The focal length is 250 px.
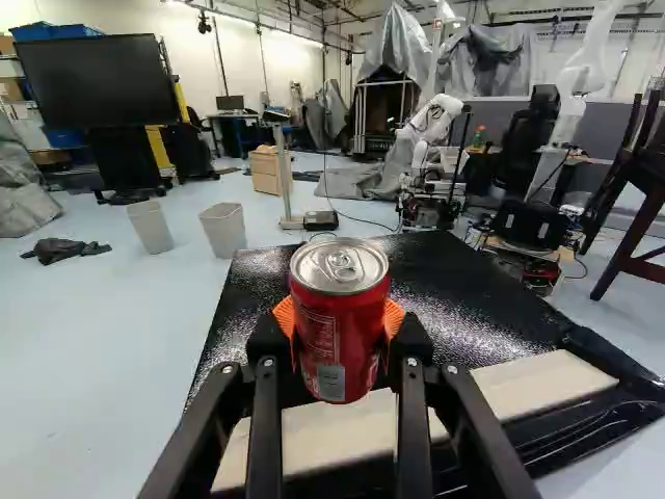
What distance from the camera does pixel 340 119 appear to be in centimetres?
709.6

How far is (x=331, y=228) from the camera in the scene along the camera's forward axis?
2.557 m

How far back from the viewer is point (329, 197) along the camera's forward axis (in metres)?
3.466

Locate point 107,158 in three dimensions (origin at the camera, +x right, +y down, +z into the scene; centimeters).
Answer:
(-307.2, -133.1, 316.0)

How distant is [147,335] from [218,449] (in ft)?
5.461

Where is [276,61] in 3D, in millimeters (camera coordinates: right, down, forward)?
(-1685, -5072, 6265)

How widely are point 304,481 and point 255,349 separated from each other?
138mm

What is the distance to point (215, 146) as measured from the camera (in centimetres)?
629.4

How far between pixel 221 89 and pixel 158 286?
5947 millimetres

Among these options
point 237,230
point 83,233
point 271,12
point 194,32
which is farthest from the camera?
point 271,12

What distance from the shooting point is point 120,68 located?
2.582 m

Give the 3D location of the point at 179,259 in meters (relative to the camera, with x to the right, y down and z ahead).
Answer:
(-1.375, -0.009, 2.073)

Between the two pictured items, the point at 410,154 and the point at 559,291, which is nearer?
the point at 559,291

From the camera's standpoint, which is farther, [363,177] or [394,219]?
[363,177]

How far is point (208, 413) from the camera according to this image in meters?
0.100

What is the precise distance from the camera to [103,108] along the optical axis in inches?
106.89

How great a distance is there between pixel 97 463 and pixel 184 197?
3.500 m

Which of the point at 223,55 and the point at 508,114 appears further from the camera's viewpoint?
the point at 223,55

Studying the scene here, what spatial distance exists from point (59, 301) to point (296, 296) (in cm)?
238.9

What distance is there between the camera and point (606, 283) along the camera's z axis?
149.1 cm

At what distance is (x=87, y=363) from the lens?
3.931ft

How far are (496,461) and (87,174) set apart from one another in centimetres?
654.2

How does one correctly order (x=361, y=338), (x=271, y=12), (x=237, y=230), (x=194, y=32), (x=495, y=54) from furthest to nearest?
(x=271, y=12), (x=194, y=32), (x=495, y=54), (x=237, y=230), (x=361, y=338)
